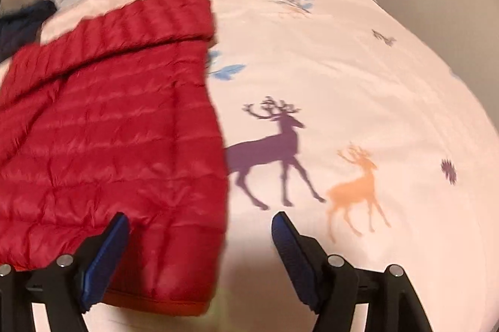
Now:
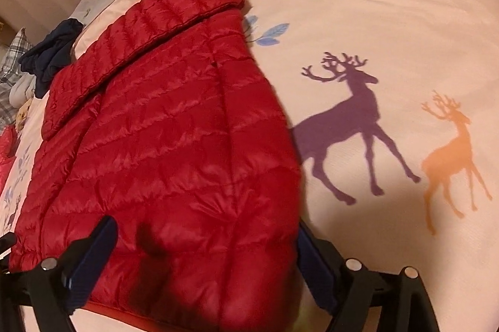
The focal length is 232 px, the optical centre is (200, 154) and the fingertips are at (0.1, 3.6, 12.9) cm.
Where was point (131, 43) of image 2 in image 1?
[105, 43]
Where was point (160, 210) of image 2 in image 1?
[108, 191]
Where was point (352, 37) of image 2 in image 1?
[295, 90]
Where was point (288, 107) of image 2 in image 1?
[227, 132]
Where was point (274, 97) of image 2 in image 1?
[217, 122]
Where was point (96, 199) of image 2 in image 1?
[47, 174]
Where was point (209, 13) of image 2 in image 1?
[180, 38]
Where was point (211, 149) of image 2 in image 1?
[160, 150]
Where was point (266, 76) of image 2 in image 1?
[214, 103]
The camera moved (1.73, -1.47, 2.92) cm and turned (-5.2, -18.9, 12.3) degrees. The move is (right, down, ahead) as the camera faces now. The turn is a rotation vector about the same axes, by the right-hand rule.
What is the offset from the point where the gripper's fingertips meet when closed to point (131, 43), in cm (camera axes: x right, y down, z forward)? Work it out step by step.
In image 1: (105, 43)
Lens distortion: too large to triangulate
Depth ≈ 26.6 cm
Right of the camera ≈ -8.9 cm
Down from the camera ≈ -14.5 cm
Offset = (right, down, depth) - fingertips = (-8.9, -14.5, 26.6) - (0.1, 3.6, 12.9) = (-9.0, -18.1, 13.7) cm
Between the fingers? no
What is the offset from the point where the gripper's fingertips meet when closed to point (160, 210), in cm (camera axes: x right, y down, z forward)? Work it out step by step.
In image 1: (108, 191)
Lens distortion: too large to triangulate
Depth ≈ 13.0 cm
Right of the camera = (x - centre x) × depth / focal length = (160 - 200) × 13.0 / 232 = -2.2 cm
Down from the camera = (y - centre y) × depth / focal length = (210 - 154) × 13.0 / 232 = 3.1 cm
Offset = (right, down, depth) - fingertips = (-2.2, 3.1, 13.0) - (0.1, 3.6, 12.9) = (-2.3, -0.5, 0.1) cm
Between the fingers? maybe
